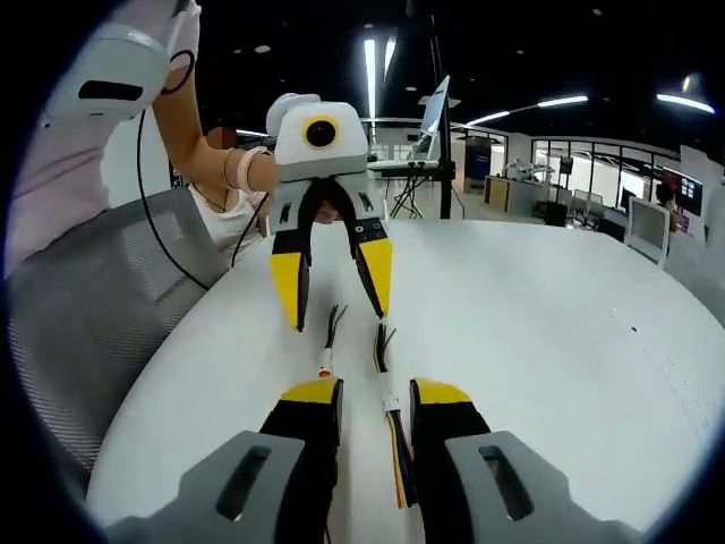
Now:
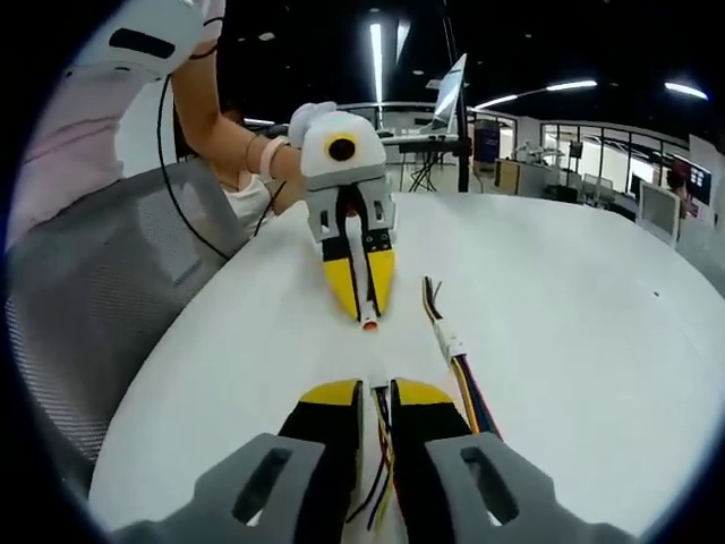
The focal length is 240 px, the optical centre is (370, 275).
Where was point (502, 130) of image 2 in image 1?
[493, 147]
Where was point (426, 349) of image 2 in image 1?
[370, 397]
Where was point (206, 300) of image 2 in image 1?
[184, 332]
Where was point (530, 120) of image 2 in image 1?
[522, 136]
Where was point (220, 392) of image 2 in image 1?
[192, 421]
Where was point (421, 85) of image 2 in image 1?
[414, 101]
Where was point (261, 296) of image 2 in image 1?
[231, 332]
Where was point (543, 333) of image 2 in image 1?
[494, 383]
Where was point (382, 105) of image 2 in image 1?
[375, 121]
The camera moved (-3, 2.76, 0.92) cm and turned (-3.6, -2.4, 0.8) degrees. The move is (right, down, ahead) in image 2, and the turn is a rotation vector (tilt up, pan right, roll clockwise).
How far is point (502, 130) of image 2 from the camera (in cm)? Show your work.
Match in image 1: (493, 147)
Lens distortion: too large to triangulate
Depth: about 491.5 cm
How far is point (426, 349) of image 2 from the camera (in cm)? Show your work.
Match in image 1: (370, 397)
Lens distortion: too large to triangulate
Depth: about 15.3 cm
